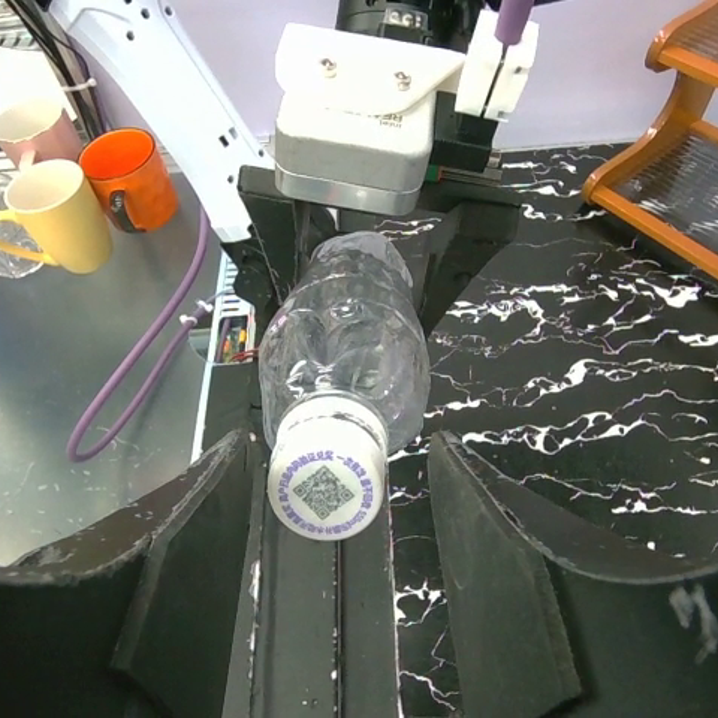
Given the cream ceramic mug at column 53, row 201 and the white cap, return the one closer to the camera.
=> The white cap
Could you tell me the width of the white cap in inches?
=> 1.1 in
